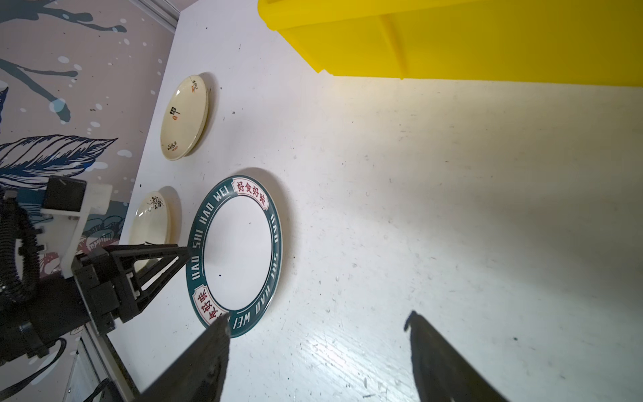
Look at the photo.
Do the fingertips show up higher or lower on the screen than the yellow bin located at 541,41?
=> lower
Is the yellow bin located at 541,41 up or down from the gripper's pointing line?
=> up
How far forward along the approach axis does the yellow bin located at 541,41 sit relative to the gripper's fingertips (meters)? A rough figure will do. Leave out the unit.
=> 0.09
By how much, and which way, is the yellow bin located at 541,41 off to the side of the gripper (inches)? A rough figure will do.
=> right: 5
